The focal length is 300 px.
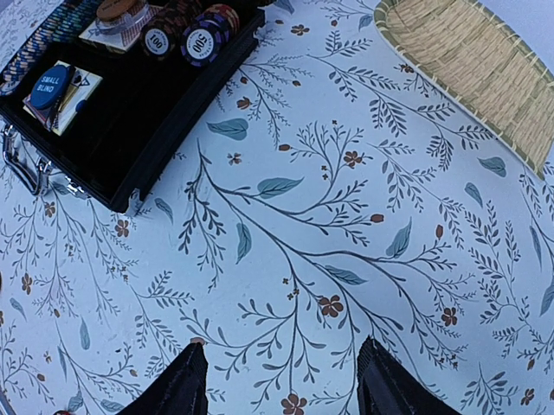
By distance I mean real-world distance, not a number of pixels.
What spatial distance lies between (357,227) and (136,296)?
166 millimetres

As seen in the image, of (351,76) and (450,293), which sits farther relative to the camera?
(351,76)

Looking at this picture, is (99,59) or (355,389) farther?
(99,59)

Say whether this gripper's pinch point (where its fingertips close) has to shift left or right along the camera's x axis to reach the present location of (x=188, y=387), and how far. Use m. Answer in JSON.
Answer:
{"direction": "left", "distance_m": 0.028}

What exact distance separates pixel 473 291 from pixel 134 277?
25.3cm

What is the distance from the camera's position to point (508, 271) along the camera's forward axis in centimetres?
18.4

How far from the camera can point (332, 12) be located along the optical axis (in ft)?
0.837

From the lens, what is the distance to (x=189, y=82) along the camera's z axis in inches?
8.95

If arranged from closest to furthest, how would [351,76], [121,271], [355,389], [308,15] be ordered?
[355,389] → [121,271] → [351,76] → [308,15]

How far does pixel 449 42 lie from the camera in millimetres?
234

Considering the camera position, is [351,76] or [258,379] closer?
[258,379]

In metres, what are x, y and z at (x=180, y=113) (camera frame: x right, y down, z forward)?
(-0.071, -0.066, 0.198)

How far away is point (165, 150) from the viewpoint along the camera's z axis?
0.205 meters

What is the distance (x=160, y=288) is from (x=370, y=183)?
16.8 centimetres

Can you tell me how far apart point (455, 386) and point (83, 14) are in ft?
1.655

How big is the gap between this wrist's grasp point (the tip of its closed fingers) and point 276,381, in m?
0.104

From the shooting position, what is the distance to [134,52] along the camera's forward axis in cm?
22.6

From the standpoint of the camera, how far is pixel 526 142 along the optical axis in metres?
0.184

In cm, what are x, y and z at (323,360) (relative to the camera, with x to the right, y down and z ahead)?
(3.0, 10.4, 17.7)

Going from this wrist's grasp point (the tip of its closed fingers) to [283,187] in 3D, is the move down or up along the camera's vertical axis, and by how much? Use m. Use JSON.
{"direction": "up", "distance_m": 0.065}

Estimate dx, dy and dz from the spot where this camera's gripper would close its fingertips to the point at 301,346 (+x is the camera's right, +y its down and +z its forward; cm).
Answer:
(1.4, 4.1, 8.7)

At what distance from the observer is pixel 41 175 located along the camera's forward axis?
0.651 feet

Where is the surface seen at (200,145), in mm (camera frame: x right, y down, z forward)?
(-60, -46, 220)

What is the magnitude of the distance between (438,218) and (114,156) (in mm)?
251

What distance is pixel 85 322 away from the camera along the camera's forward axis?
0.186 m

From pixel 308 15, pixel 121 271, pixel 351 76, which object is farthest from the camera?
pixel 308 15

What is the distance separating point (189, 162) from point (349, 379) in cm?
19.5
